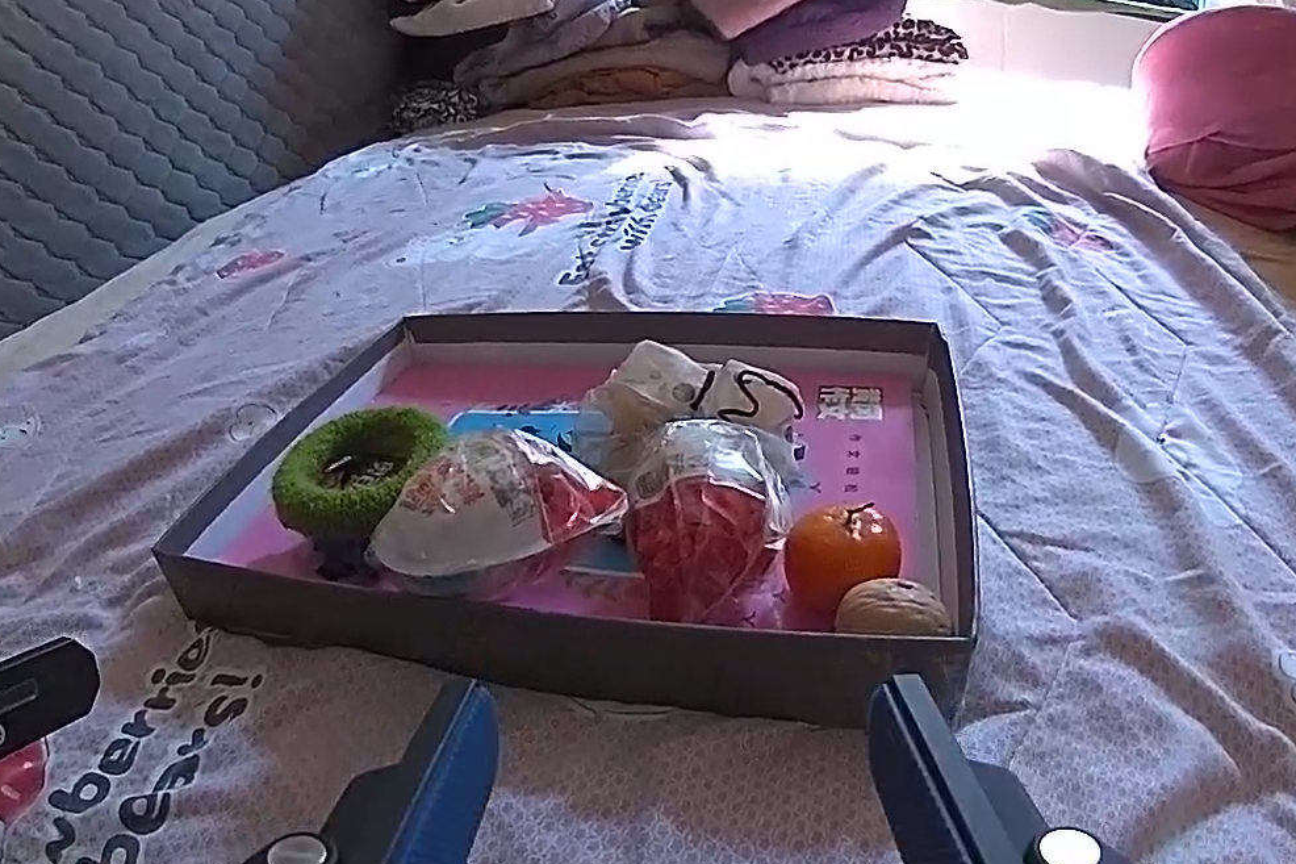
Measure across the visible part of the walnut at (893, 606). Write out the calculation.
Actual size ≈ 3.1 cm
Edge pixels: (838, 604), (945, 609)
Size in the image = √((945 - 838)² + (609 - 604)²) = 107 px
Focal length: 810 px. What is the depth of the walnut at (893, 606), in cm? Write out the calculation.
Distance = focal length · actual size / size in the image = 810 · 3.1 / 107 = 23.5 cm
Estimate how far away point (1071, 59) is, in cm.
227.5
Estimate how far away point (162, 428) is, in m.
0.409
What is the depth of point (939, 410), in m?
0.345
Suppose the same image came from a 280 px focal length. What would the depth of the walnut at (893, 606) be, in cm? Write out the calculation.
Distance = focal length · actual size / size in the image = 280 · 3.1 / 107 = 8.1 cm
